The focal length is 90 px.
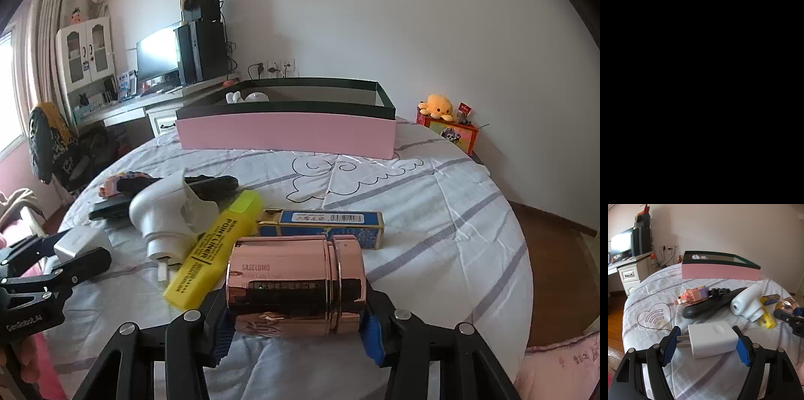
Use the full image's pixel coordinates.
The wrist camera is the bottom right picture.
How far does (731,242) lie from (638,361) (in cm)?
152.5

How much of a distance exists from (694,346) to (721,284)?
0.656ft

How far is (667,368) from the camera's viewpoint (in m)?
0.077

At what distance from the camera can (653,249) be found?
3.469 feet

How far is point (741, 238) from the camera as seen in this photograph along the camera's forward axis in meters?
1.122

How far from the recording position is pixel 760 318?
14.2 cm

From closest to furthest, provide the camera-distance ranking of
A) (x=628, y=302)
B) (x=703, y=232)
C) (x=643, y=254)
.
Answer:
(x=628, y=302), (x=643, y=254), (x=703, y=232)

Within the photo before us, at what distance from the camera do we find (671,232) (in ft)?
3.166

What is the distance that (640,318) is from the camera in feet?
0.419

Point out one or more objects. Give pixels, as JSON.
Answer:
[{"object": "monitor", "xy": [621, 243]}]

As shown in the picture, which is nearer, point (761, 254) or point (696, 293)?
point (696, 293)

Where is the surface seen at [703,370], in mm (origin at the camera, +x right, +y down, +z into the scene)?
(-3, 74, 80)

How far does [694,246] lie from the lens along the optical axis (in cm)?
115.5

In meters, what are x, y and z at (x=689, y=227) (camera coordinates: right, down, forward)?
(-0.233, -1.031, 0.967)

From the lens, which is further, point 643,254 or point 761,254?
point 761,254

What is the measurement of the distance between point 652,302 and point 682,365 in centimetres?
13.4

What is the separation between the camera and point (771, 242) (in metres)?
1.140

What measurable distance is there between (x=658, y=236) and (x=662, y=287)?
4.272 ft
